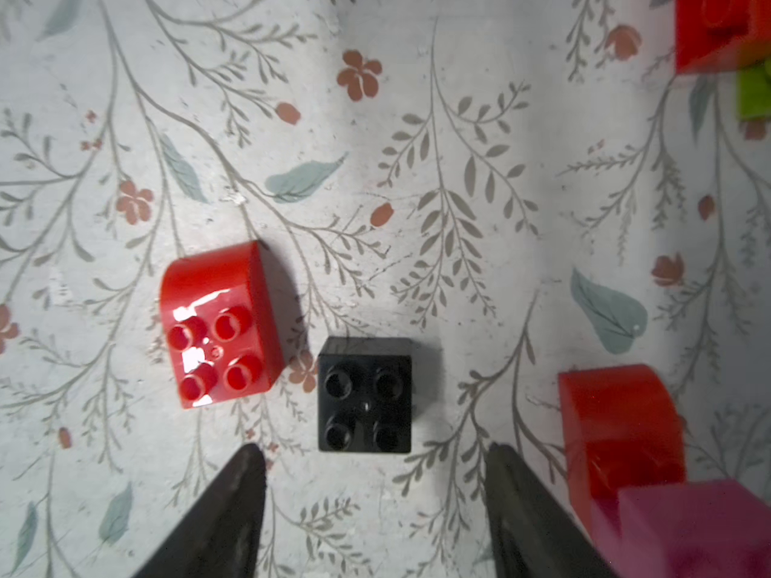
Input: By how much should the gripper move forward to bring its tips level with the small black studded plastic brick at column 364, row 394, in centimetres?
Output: Ignoring sideways offset, the small black studded plastic brick at column 364, row 394 is ahead of the fingertips along the gripper's pointing direction by 3.8 centimetres.
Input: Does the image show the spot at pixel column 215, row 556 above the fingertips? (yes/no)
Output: No.
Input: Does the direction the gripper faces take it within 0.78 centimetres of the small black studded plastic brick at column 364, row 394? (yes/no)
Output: no
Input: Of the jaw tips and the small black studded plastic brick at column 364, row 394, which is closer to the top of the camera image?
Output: The small black studded plastic brick at column 364, row 394 is closer to the top edge than the jaw tips.
